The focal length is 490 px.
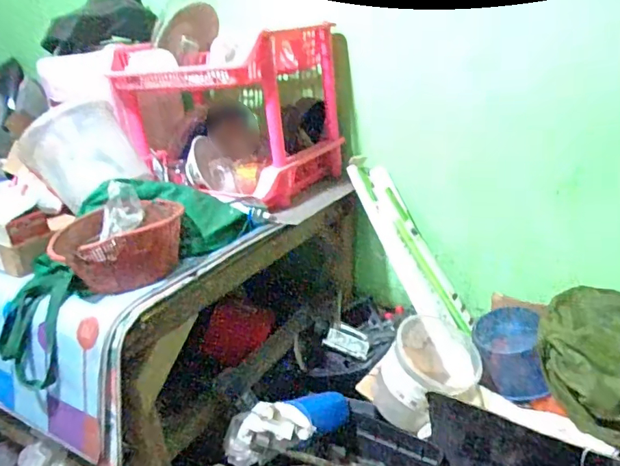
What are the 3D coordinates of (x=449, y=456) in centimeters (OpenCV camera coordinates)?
(25.4, 40.6, 89.8)

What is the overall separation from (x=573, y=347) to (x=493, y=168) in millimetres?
426

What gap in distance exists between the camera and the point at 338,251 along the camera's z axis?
1.253 meters

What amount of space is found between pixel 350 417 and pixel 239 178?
0.558 m

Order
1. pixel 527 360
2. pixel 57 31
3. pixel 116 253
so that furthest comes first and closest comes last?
pixel 57 31 > pixel 527 360 > pixel 116 253

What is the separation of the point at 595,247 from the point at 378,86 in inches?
23.33

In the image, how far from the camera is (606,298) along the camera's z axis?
0.987 meters

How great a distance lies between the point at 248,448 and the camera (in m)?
0.870

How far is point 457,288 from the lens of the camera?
1201mm

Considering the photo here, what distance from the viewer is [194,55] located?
3.603ft

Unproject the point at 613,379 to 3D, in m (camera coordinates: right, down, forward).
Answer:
(0.525, 0.253, 0.855)

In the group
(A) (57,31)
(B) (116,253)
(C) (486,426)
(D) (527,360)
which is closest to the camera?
(B) (116,253)

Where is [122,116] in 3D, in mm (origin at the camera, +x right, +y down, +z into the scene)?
(-440, -271, 1156)

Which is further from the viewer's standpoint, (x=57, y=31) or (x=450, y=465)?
(x=57, y=31)

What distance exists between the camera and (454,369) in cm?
103.6

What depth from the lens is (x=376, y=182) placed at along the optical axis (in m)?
1.123

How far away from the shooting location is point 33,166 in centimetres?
90.8

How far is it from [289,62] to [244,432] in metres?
0.775

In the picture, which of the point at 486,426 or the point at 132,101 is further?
the point at 132,101

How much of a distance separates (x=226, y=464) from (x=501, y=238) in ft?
2.521

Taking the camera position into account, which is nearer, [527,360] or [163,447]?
[163,447]

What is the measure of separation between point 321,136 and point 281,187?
21.0 cm

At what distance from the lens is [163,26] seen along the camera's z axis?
1.051m
